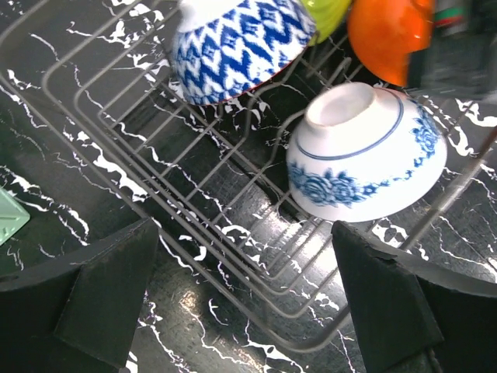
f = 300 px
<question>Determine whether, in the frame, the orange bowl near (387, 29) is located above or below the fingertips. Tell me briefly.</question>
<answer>In the frame, the orange bowl near (387, 29) is above the fingertips.</answer>
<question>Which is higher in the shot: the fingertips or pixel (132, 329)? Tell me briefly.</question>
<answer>In the shot, the fingertips appear higher than pixel (132, 329).</answer>
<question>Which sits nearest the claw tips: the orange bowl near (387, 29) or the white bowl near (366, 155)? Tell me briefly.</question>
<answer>The white bowl — that one's closer.</answer>
